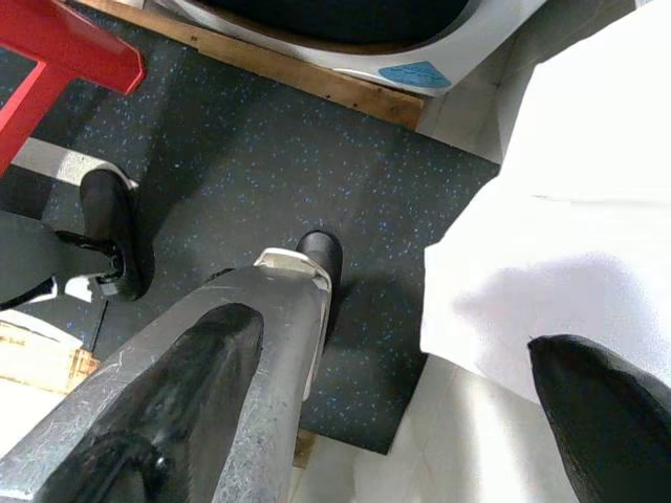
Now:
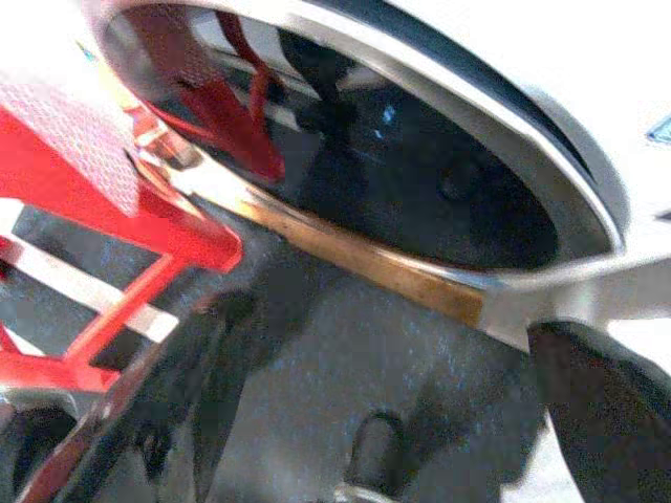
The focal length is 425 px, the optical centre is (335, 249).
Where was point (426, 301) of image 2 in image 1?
[360, 108]
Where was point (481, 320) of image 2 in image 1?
[421, 127]
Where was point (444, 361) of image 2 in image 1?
[381, 169]
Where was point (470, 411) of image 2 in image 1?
[409, 217]
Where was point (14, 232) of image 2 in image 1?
out of view
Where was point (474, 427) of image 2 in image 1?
[413, 231]
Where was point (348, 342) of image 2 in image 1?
[279, 160]
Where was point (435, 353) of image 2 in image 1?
[372, 162]
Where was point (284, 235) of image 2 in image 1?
[193, 46]
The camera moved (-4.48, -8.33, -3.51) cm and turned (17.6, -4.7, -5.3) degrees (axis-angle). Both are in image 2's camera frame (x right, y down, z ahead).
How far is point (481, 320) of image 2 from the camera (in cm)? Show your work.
Match in image 1: (421, 127)
Lens distortion: small
With the camera's turn undone = (421, 127) rotated by (-17.6, 4.7, 5.3) degrees = (459, 269)
Shift in y = 269 - 320 = -51 px
Pixels from centre = 269 - 249 = 20 px
Depth = (focal length * move down - pixels from centre * move ahead) / shift = (425 * (-8.33) - 20 * (-3.51)) / (-51) = (-3540.25 - (-70.2)) / (-51) = -3470.05 / (-51) = 68.0 cm
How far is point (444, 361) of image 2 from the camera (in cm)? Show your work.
Match in image 1: (381, 169)
Lens distortion: small
With the camera's turn undone = (381, 169) rotated by (-17.6, 4.7, 5.3) degrees = (418, 307)
Shift in y = 307 - 361 = -54 px
Pixels from centre = 307 - 249 = 58 px
Depth = (focal length * move down - pixels from centre * move ahead) / shift = (425 * (-8.33) - 58 * (-3.51)) / (-54) = (-3540.25 - (-203.58)) / (-54) = -3336.67 / (-54) = 61.8 cm
